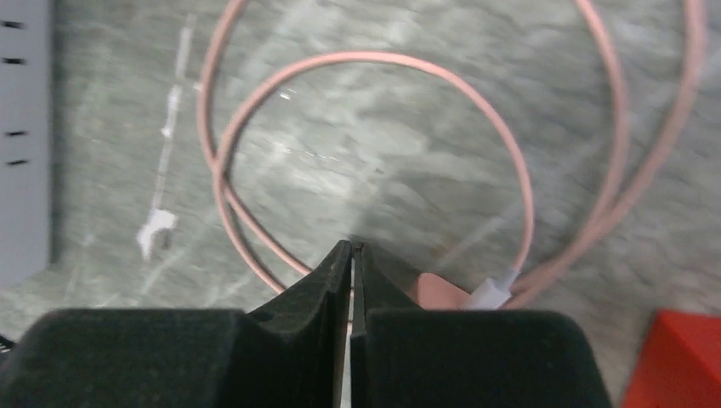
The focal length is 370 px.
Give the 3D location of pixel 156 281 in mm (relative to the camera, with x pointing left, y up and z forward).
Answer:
(105, -40, 182)

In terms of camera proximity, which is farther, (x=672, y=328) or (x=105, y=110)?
(x=105, y=110)

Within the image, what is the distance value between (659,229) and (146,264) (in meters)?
0.22

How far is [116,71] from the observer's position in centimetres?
14.9

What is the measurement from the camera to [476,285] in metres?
0.15

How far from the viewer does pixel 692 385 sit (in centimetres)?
11.4

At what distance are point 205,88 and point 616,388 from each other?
20.7cm

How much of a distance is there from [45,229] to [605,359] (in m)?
0.26

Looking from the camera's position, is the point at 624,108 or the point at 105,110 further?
the point at 105,110

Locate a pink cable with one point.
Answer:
(518,159)

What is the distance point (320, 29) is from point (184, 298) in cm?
14.2

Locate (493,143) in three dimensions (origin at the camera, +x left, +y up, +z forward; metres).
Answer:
(-0.044, 0.021, 0.130)

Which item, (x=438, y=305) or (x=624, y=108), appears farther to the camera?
(x=438, y=305)

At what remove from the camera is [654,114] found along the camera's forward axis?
11.7cm

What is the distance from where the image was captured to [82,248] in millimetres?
185

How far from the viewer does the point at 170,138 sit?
15.4 cm

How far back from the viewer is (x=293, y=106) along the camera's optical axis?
0.14 meters

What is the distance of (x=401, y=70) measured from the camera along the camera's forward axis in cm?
12.7
